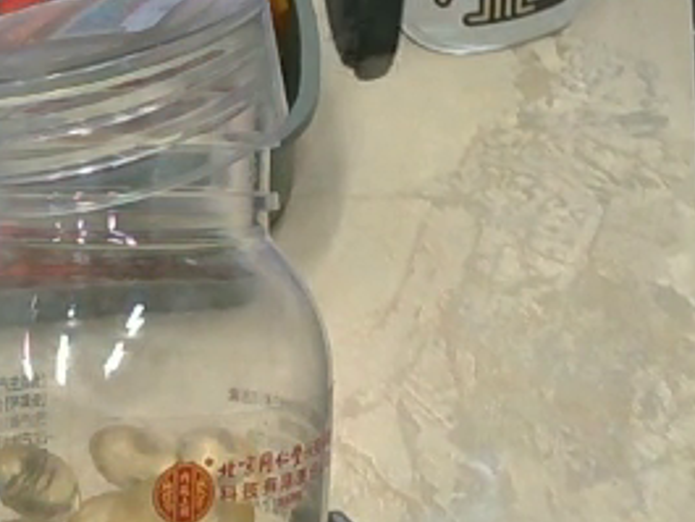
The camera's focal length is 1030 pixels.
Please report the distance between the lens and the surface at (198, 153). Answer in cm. 10.2
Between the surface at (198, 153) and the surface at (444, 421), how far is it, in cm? 30.9
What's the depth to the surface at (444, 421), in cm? 39.8
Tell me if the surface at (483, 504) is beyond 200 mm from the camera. Yes
